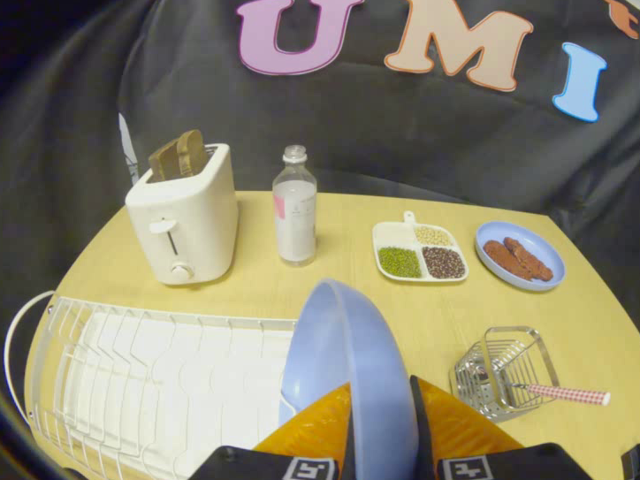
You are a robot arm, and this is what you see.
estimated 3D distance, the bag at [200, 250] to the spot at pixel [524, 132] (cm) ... not found
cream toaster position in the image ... [184, 222]
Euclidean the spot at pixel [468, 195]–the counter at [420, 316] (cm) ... 55.6
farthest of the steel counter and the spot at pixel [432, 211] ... can't see any steel counter
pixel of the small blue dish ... [521, 255]
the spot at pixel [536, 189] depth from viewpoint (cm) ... 67.9
